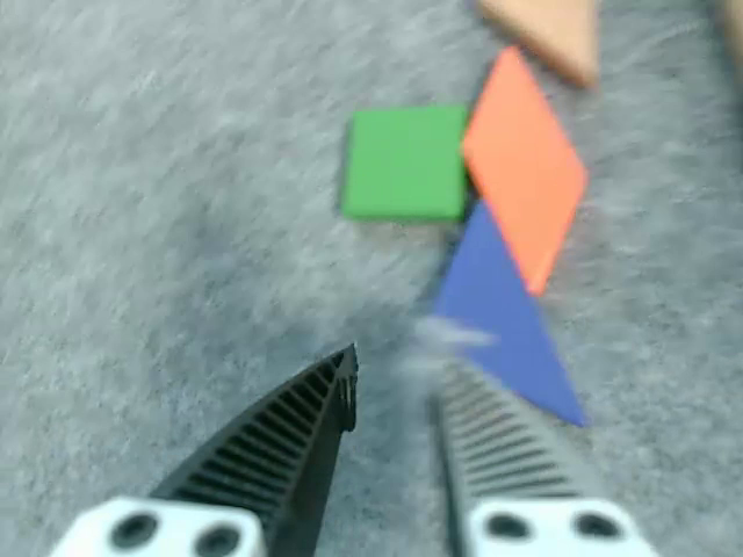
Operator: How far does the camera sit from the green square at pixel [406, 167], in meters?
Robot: 0.156 m.
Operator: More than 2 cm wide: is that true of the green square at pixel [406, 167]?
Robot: Yep.
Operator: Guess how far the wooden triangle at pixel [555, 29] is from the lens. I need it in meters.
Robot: 0.149 m.
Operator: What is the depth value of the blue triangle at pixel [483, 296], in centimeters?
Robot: 14.0 cm.
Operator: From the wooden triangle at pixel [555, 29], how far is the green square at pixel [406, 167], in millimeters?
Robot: 56 mm.
